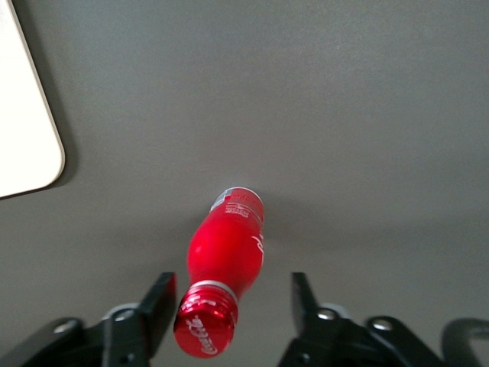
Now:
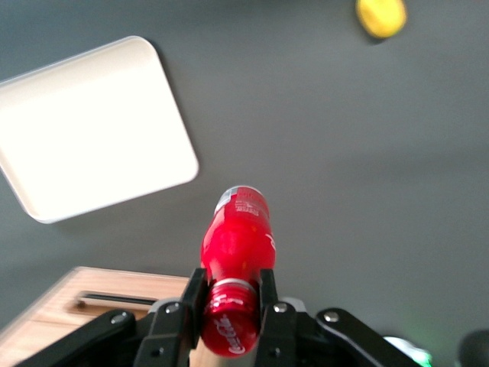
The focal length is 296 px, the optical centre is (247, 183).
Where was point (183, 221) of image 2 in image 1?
[25, 254]
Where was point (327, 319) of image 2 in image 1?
on the gripper
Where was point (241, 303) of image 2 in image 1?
moved
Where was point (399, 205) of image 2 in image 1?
[431, 258]
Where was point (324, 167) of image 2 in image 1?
[291, 172]
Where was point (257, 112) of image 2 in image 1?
[169, 53]
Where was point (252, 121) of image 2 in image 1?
[158, 72]
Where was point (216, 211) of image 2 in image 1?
moved
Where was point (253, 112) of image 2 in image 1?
[160, 54]
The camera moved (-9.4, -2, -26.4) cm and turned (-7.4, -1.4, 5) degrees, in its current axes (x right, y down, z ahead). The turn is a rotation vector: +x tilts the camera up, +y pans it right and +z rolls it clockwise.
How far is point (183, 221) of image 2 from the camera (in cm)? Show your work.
Same point in image 1: (25, 254)
Lens distortion: small
Corrected for the turn = (25, 254) rotated by (7.4, 1.4, -5) degrees = (47, 232)
Disparity in x = 47 - 183 = -136 px
Pixels from centre = 47 - 247 = -200 px
Depth = (focal length · move right - pixels from centre · move ahead) / disparity = (296 · (-9.4) - (-200) · (-26.4)) / (-136) = (-2782.4 - 5280) / (-136) = -8062.4 / (-136) = 59.3 cm
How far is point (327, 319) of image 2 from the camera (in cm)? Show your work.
Same point in image 1: it moves with the camera, so can't triangulate
Estimated depth ≈ 10.1 cm
